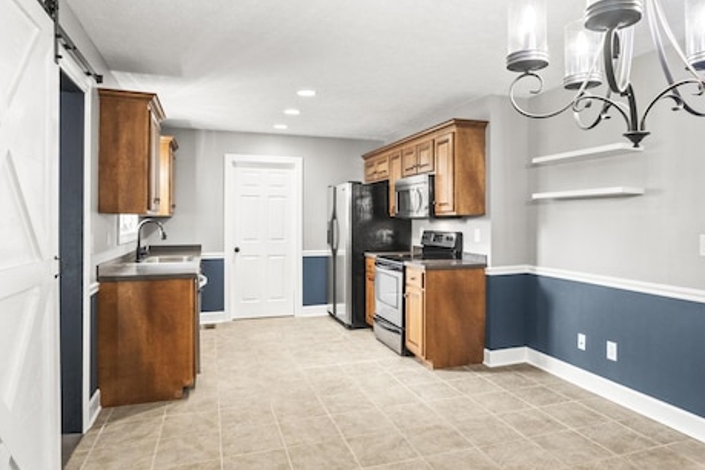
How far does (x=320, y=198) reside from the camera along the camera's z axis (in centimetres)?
677

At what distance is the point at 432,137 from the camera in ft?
15.6

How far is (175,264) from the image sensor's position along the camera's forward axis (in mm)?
4162

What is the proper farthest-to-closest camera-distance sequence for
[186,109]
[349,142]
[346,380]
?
[349,142] → [186,109] → [346,380]

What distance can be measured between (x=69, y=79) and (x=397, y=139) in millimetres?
4363

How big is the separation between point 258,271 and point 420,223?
2.24 meters

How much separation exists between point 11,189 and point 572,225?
365 cm

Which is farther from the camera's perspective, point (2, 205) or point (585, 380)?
point (585, 380)

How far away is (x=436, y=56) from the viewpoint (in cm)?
337

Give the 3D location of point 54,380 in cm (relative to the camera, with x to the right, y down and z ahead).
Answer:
(-129, 63, 225)

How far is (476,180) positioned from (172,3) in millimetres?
2835

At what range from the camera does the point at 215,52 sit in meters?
3.41

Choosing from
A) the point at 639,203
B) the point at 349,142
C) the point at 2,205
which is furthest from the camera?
the point at 349,142

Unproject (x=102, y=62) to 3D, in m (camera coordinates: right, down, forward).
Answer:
(-1.79, -1.24, 3.59)

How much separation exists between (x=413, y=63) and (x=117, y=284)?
2598 mm

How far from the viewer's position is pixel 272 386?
3939 mm

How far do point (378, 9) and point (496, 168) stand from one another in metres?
2.13

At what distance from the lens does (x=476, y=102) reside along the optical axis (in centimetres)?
456

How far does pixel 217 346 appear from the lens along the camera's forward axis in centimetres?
516

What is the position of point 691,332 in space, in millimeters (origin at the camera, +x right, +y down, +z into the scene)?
(2052, 587, 2920)

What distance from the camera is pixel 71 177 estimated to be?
2963 millimetres

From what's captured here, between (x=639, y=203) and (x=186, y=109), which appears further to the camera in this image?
(x=186, y=109)

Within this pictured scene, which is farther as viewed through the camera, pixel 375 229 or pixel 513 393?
pixel 375 229
